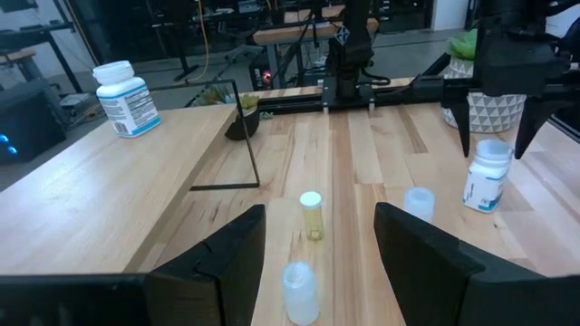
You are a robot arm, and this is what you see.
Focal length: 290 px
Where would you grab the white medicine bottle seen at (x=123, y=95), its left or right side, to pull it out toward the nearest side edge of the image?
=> left
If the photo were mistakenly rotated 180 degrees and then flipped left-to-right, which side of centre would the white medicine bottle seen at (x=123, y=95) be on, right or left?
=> left
